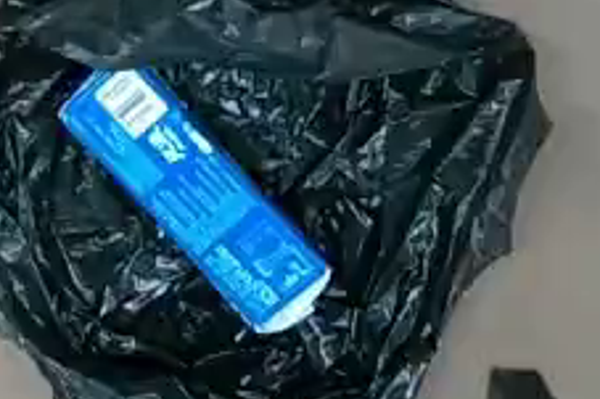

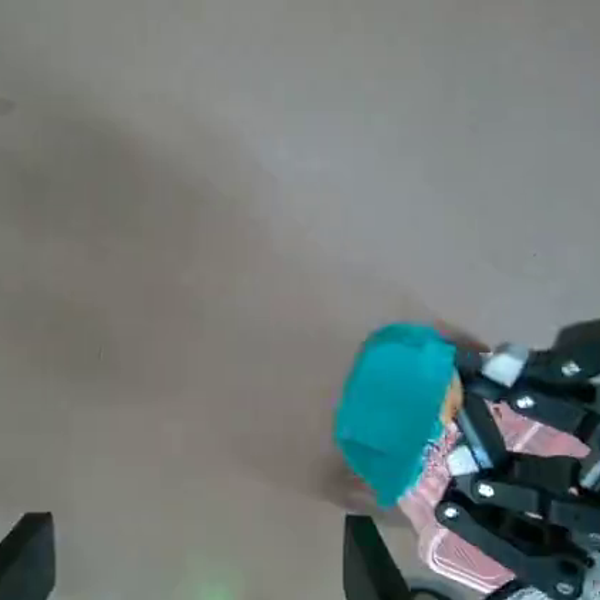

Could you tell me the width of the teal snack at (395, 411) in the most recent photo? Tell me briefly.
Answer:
About 1.9 inches across.
